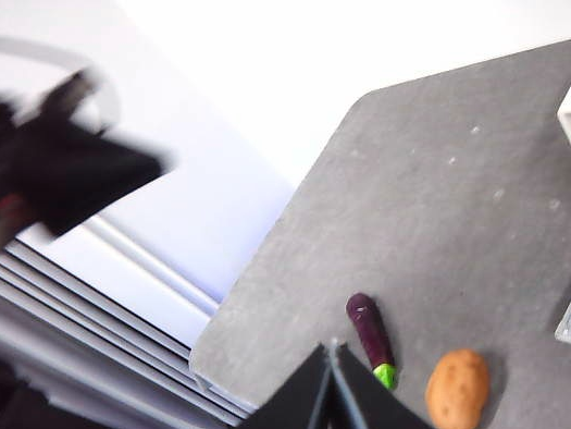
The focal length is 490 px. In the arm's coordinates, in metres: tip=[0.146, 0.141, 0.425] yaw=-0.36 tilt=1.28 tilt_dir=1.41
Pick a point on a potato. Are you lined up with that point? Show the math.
Potato: at (458, 390)
Going straight down, the gripper lands: below the image
Gap right in the image: about -0.075 m
Gap up in the image: about 0.219 m
Image right, in the arm's axes = (cos(yaw), sin(yaw)) = (cos(-0.36), sin(-0.36)) = (0.936, -0.352)
Image up, in the arm's axes = (-sin(yaw), cos(yaw)) = (0.352, 0.936)
Move = gap right * image right + gap up * image up = -0.075 * (0.936, -0.352) + 0.219 * (0.352, 0.936) = (0.007, 0.231) m
New position = tip + move = (0.146, 0.141) + (0.007, 0.231) = (0.153, 0.372) m
Distance to move = sqrt(0.007^2 + 0.231^2) = 0.231 m
Lined up (within 0.02 m)? 0.231 >= 0.02, so no
